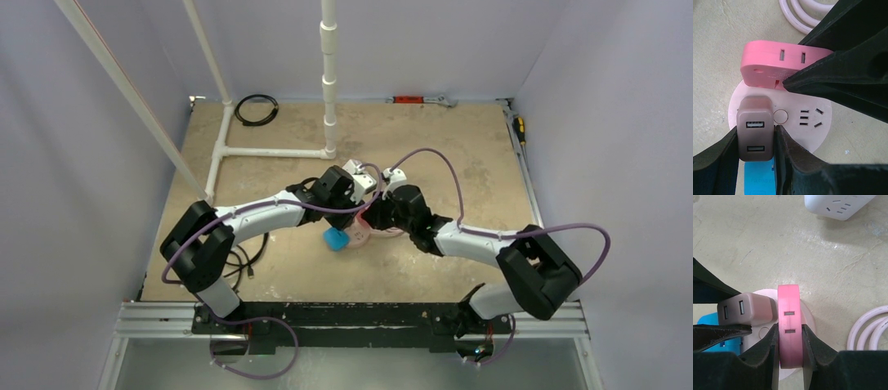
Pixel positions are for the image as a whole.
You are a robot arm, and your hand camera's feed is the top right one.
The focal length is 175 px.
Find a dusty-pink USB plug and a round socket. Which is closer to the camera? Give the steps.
Dusty-pink USB plug: at (755, 122), depth ≈ 11.9 cm
Round socket: at (804, 132), depth ≈ 17.3 cm
Compare the depths: 11.9 < 17.3
Closer to the camera: dusty-pink USB plug
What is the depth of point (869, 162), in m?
0.218
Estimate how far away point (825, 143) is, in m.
0.208
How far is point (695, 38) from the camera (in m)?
0.174
